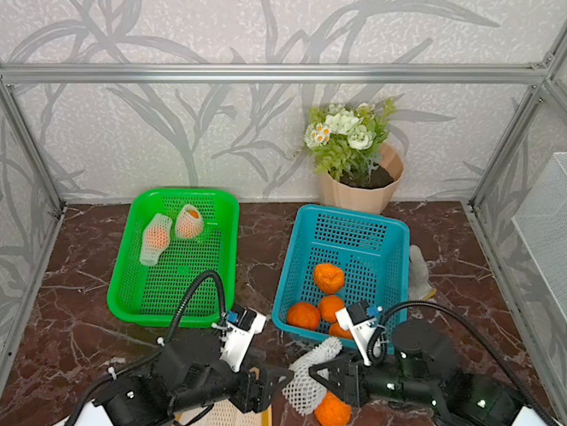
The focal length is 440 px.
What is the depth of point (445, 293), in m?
1.042
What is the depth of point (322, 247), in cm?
111.9
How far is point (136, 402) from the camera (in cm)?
55.2
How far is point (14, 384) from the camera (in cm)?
90.5
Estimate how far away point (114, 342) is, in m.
0.966
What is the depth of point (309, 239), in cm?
111.1
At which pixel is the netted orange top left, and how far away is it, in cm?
(157, 233), 106.9 cm
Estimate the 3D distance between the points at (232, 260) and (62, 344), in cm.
41.4
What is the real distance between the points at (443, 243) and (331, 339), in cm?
58.8
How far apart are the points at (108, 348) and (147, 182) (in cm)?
47.8
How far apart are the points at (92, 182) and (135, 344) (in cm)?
50.0
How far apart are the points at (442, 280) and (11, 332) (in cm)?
103.4
